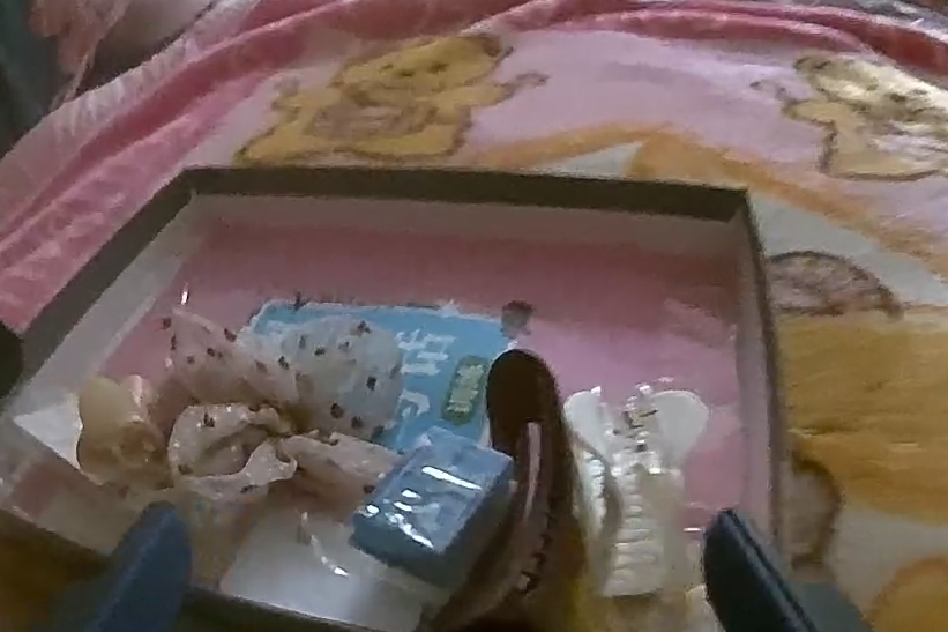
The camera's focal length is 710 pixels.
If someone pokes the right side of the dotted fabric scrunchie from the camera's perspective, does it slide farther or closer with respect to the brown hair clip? farther
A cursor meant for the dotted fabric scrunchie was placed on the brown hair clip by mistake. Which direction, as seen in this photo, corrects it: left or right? left
